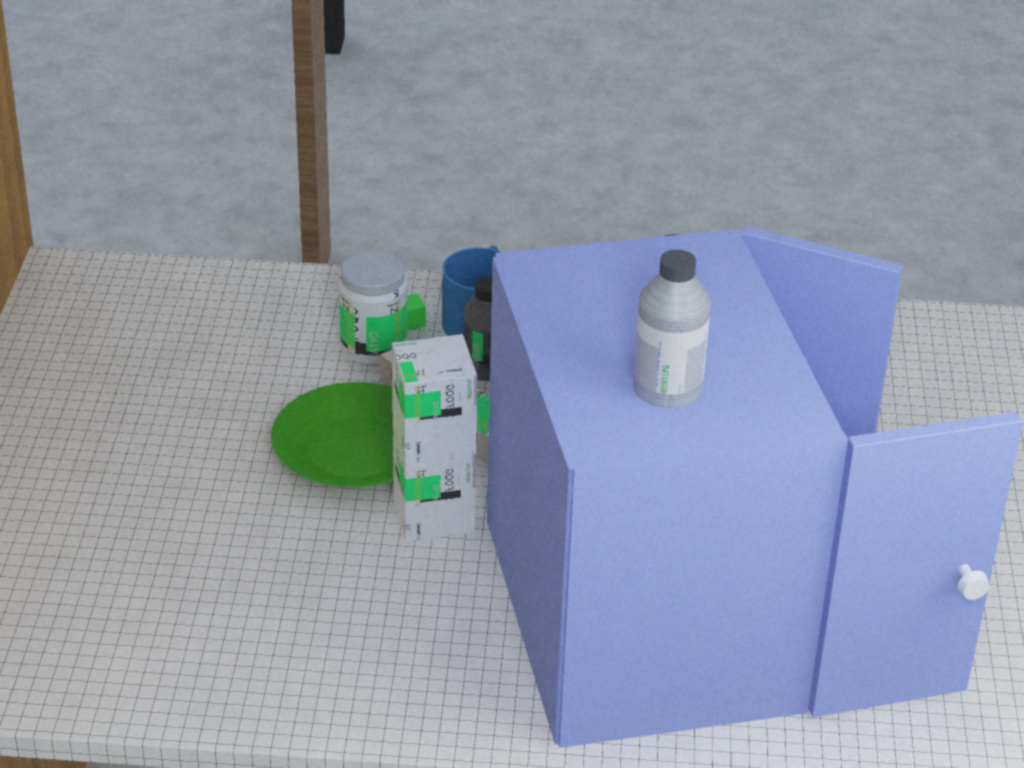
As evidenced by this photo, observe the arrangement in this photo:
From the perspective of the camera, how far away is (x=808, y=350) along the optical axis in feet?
7.093

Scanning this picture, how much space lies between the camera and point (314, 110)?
12.447 feet

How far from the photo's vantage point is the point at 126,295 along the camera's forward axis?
8.440ft

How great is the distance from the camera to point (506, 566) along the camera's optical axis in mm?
2186

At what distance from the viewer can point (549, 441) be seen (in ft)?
6.234

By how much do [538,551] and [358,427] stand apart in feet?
1.424

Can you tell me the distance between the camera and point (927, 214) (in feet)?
14.052

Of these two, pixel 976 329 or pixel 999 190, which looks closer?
pixel 976 329

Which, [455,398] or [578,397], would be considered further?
[455,398]

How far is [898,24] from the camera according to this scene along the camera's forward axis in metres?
4.885

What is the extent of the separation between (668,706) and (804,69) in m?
2.899

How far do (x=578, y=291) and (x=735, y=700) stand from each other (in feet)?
1.318

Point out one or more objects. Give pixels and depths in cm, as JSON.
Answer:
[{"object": "plate", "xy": [338, 434], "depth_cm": 237.3}, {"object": "jar", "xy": [372, 305], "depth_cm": 242.0}]

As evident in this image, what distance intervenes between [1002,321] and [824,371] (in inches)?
19.13

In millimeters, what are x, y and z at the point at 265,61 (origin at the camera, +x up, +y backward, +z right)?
(680, -4690, -520)

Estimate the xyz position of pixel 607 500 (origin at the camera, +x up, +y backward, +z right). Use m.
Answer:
(-0.097, -1.855, 0.080)

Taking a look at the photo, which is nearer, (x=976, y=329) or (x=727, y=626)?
(x=727, y=626)

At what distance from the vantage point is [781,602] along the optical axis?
1973 mm
